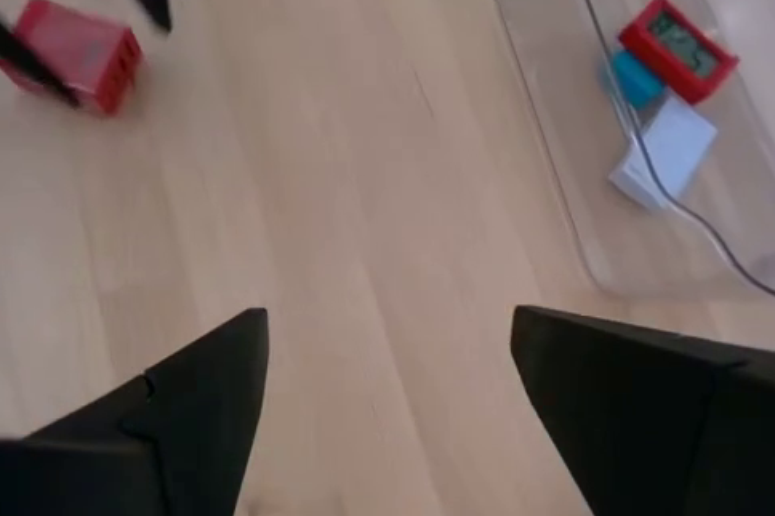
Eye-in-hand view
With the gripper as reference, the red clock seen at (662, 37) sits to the right.
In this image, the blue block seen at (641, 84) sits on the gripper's right.
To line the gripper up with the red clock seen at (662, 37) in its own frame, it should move 17.4 cm right and 6.3 cm up.
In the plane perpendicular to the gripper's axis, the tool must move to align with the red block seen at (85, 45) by 15.1 cm left and 5.8 cm up.
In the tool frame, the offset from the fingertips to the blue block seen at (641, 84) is 16.8 cm right, 3.7 cm up and 23.6 cm forward.
